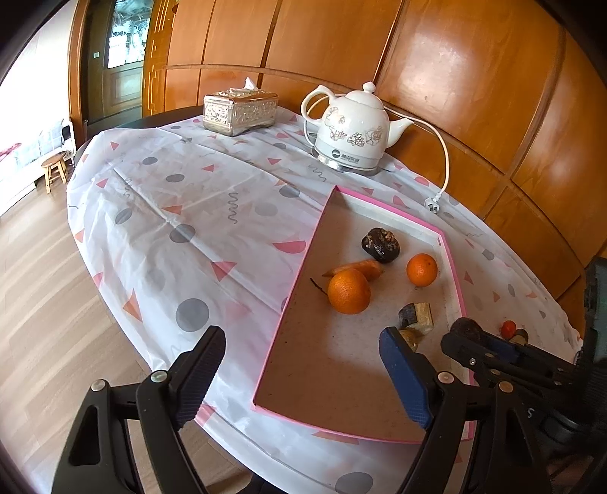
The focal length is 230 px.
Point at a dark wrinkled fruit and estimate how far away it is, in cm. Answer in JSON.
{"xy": [380, 242], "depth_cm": 26.2}
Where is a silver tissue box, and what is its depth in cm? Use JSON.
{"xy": [232, 112], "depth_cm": 42.6}
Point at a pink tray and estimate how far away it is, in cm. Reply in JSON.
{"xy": [323, 378], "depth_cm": 16.8}
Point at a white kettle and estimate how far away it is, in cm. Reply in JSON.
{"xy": [357, 131], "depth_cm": 38.0}
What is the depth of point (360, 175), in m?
0.458
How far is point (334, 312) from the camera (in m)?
0.211
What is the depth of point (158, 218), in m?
0.242
